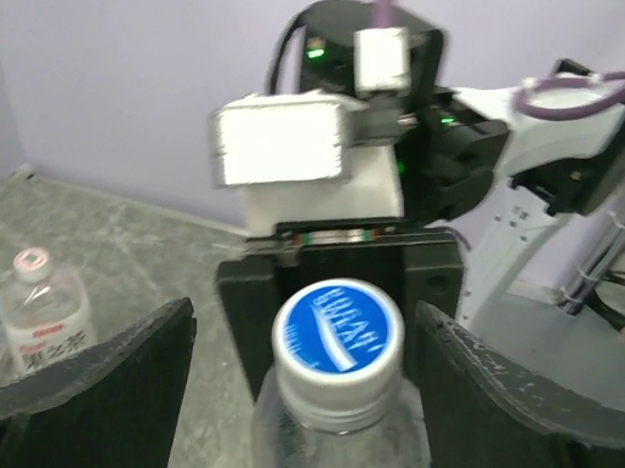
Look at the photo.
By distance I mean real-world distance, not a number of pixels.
Judging from the image, how far is the spot at x=402, y=172 from the spot at x=310, y=190?
The distance is about 11.6cm.
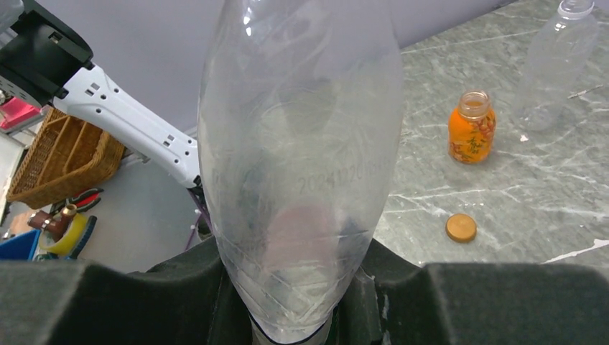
Judging from the image, how far is the spot at x=521, y=167 from the spot at x=553, y=186?
The distance is about 4.8cm.
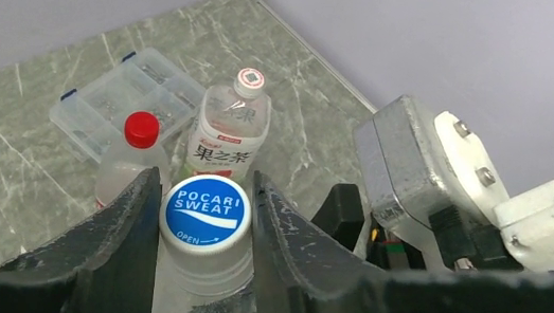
Judging from the image, how far is the spot at x=477, y=41 from the spot at x=146, y=108?
The distance is about 51.5cm.
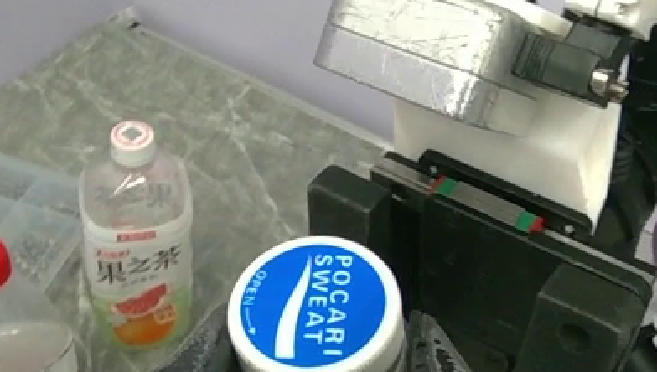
Judging from the image, how far is the spot at x=393, y=19 from the spot at x=285, y=282?
The distance is about 6.0cm.
